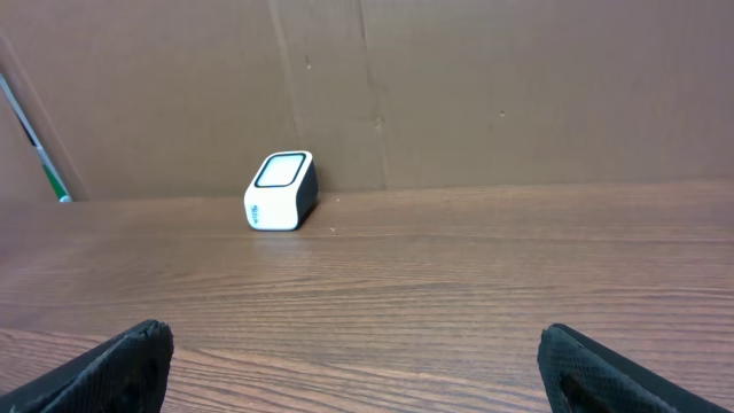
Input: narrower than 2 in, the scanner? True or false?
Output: false
